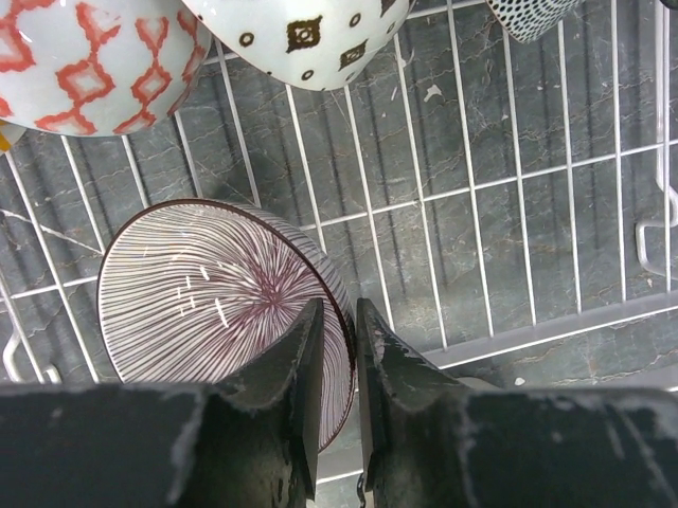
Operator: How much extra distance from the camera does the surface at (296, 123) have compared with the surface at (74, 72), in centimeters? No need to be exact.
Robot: 12
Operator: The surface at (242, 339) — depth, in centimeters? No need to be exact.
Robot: 19
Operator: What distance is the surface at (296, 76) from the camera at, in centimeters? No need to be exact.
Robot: 14
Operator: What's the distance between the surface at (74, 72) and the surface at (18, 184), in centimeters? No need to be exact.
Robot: 15
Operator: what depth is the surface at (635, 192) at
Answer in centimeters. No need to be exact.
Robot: 26
